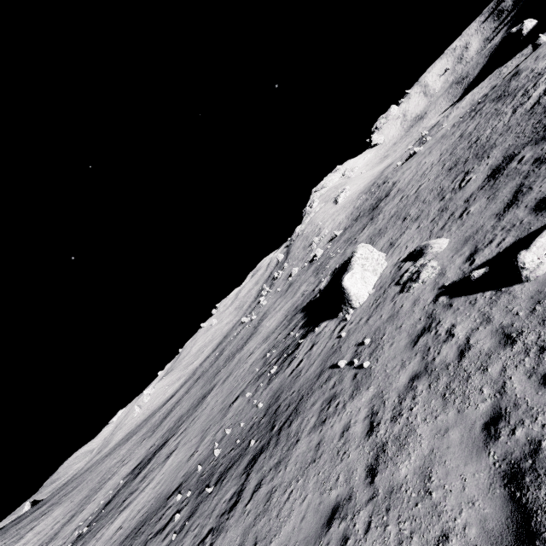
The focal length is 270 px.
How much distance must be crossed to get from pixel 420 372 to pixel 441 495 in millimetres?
3289

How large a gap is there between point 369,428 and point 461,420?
2.56 m

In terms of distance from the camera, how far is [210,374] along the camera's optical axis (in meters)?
43.3

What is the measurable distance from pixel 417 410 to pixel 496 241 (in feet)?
23.5

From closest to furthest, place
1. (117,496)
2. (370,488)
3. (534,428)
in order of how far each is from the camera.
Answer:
(534,428), (370,488), (117,496)

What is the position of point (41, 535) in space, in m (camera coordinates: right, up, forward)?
(-32.08, -36.34, 37.81)

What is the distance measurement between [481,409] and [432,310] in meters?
4.56

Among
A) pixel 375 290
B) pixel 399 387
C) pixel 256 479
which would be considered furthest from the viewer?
pixel 375 290

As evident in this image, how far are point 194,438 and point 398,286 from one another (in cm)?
1877

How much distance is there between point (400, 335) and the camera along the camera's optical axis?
10.0 m

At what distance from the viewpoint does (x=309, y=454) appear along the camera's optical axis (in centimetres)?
880

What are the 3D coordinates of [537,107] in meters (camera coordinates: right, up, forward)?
(18.33, 11.52, 18.95)

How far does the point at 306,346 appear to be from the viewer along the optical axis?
17.7m

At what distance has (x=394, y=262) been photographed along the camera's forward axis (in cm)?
1734

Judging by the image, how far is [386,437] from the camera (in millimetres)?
6957

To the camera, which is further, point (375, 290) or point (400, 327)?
point (375, 290)

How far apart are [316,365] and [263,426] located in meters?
3.90

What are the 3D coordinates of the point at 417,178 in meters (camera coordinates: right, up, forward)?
(17.98, 11.72, 33.94)

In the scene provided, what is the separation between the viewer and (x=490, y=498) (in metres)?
4.39

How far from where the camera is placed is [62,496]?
5191 centimetres

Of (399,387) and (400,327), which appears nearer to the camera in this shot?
(399,387)

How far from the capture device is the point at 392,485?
5.83m

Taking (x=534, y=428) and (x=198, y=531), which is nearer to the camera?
(x=534, y=428)
